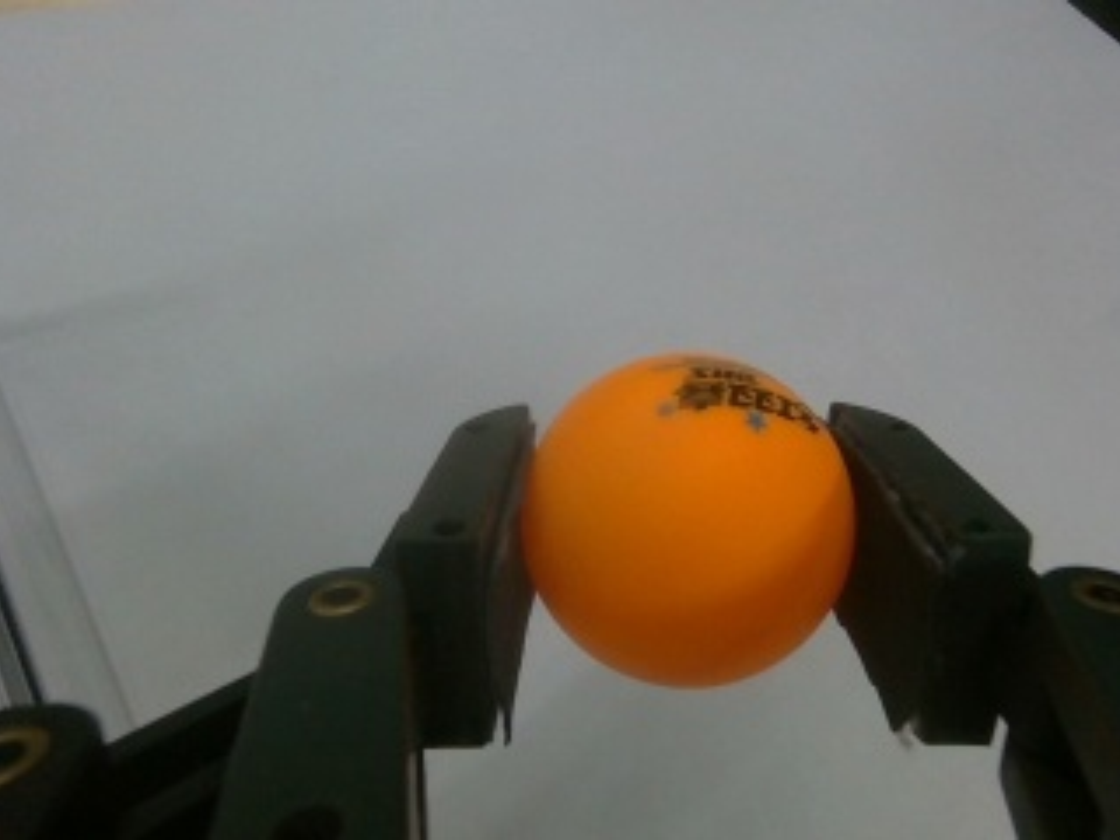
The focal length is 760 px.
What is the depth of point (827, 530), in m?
0.073
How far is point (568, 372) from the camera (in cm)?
23.3
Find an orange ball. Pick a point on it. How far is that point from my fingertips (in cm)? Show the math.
Where the fingertips would meet: at (670, 470), depth: about 11.4 cm
Orange ball: at (691, 488), depth: about 6.6 cm
Forward = object depth - fingertip depth = 6.6 - 11.4 = -4.8 cm
Right of the fingertips: about -0.2 cm
Down from the fingertips: about -0.2 cm
Distance = sqrt(forward^2 + right^2 + down^2) = sqrt((-4.8)^2 + (-0.2)^2 + (-0.2)^2) = 4.8 cm
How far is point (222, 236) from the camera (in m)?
0.224
